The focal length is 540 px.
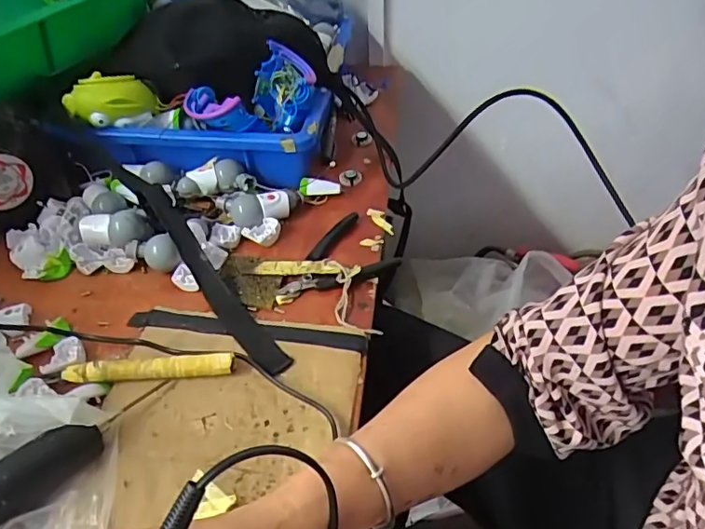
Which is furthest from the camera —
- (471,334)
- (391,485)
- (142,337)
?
(471,334)

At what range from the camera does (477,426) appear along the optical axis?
340 millimetres

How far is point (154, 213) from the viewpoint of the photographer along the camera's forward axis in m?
0.503

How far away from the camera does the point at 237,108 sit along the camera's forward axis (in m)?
0.538

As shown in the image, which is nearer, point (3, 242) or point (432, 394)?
point (432, 394)

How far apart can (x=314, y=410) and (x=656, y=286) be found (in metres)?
0.239

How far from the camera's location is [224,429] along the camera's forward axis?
1.296 ft

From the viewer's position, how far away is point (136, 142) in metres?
0.565

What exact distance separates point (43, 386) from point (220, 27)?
35.8 cm

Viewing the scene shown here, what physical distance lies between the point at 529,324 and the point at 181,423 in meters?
0.257

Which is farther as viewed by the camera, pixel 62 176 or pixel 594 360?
pixel 62 176

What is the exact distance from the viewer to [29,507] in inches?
13.15

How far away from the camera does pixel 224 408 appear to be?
40.6 centimetres

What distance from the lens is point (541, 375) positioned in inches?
13.36

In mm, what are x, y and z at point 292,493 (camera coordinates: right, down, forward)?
(-30, 116, 272)

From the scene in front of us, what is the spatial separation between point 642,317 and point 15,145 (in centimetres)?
56.5

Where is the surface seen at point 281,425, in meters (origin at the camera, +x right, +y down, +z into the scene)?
(-0.053, 0.119, 0.397)

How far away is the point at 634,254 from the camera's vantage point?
303 mm

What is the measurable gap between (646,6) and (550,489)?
3.035 feet

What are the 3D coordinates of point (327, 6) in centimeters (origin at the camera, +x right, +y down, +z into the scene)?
(-3.4, -34.6, 72.3)

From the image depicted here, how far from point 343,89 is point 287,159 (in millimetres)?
149

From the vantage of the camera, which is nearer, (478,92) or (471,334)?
(471,334)

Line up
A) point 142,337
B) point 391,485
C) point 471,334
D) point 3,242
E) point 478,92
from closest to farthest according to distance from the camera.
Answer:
point 391,485
point 142,337
point 3,242
point 471,334
point 478,92
